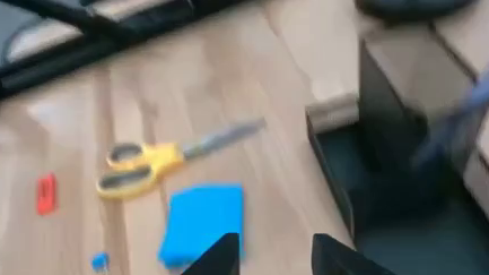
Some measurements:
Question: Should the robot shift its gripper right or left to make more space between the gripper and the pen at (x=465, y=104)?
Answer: left

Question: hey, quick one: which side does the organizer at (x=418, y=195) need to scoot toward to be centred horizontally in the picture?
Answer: left

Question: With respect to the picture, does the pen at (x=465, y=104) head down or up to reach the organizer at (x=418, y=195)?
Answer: down

